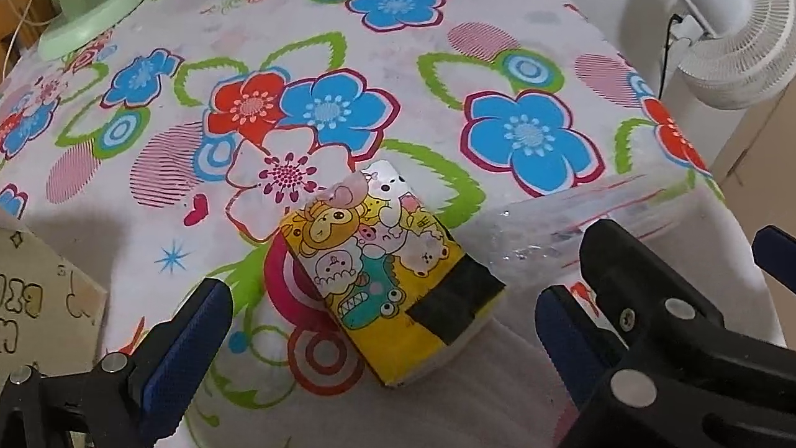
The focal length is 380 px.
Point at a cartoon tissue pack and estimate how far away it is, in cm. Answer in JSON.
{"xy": [389, 273], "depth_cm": 12.5}
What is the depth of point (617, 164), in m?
0.184
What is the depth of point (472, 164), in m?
0.187
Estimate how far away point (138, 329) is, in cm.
13.4
